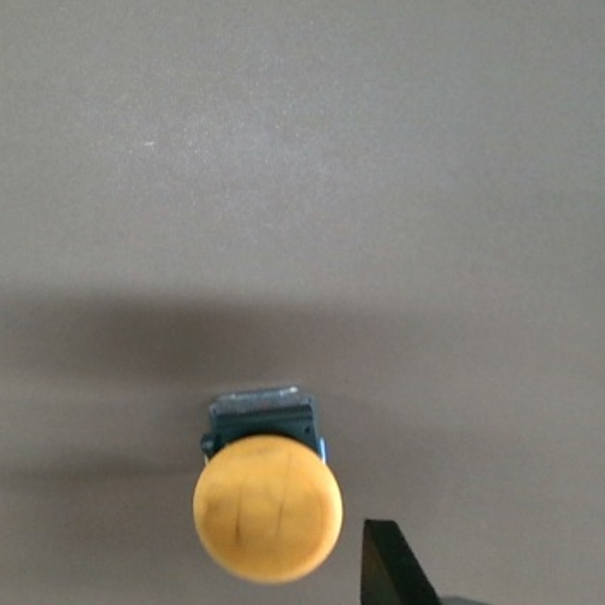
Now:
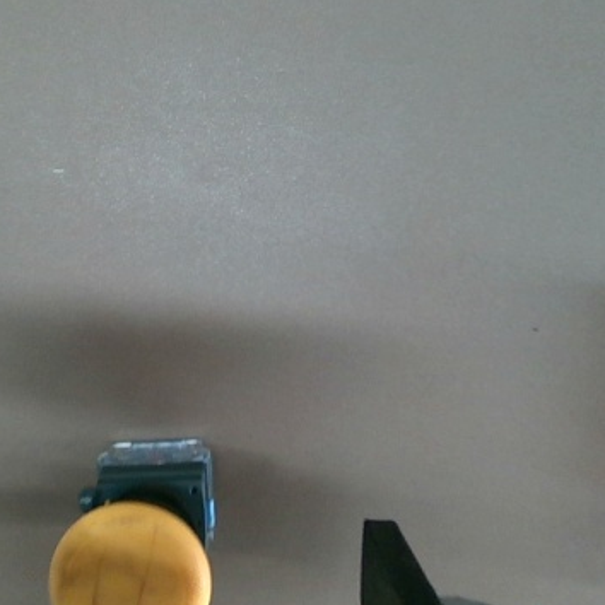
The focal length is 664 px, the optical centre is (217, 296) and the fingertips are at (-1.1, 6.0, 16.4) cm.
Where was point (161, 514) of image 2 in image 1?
[291, 443]
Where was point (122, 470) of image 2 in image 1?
[234, 417]
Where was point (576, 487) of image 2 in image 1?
out of view
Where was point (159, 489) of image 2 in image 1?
[275, 429]
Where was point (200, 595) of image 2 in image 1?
[334, 512]
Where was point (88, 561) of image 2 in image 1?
[229, 490]
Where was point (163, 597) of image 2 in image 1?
[300, 517]
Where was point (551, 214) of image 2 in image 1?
out of view
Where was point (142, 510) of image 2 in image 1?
[273, 441]
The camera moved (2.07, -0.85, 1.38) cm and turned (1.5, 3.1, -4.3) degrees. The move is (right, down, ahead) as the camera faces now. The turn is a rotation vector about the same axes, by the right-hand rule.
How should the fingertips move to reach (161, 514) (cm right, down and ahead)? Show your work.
Match in image 1: (291, 443)
Lens distortion: small
With the camera's turn undone = (291, 443) rotated by (-1.5, -3.1, 4.3) degrees = (243, 465)
Disparity in x = 243 − 161 = 82 px
Pixels from centre = 243 − 217 = 26 px
Depth = (focal length × move right − pixels from centre × move ahead) ÷ disparity = (664 × 2.07 − 26 × 1.38) ÷ 82 = (1374.48 − 35.88) ÷ 82 = 1338.6 ÷ 82 = 16.3 cm
Right of the camera = (x − centre x) × depth ÷ focal length = (161 − 217) × 16.3 ÷ 664 = -1.4 cm
Down from the camera = (y − centre y) × depth ÷ focal length = (514 − 296) × 16.3 ÷ 664 = 5.4 cm
From the fingertips = (right, down, depth) − fingertips = (-1.4, 5.4, 16.3) − (-1.1, 6.0, 16.4) = (-0.3, -0.6, -0.1) cm
Between the fingers? yes
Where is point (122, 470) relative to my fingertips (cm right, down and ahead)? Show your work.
Match in image 1: (234, 417)
Lens distortion: small
With the camera's turn undone = (234, 417) rotated by (-1.5, -3.1, 4.3) degrees = (188, 435)
Disparity in x = 188 − 122 = 66 px
Pixels from centre = 188 − 217 = -29 px
Depth = (focal length × move right − pixels from centre × move ahead) ÷ disparity = (664 × 2.07 − (-29) × 1.38) ÷ 66 = (1374.48 − (-40.02)) ÷ 66 = 1414.5 ÷ 66 = 21.4 cm
Right of the camera = (x − centre x) × depth ÷ focal length = (122 − 217) × 21.4 ÷ 664 = -3.1 cm
Down from the camera = (y − centre y) × depth ÷ focal length = (470 − 296) × 21.4 ÷ 664 = 5.6 cm
From the fingertips = (right, down, depth) − fingertips = (-3.1, 5.6, 21.4) − (-1.1, 6.0, 16.4) = (-2.0, -0.4, 5.0) cm
Between the fingers? no
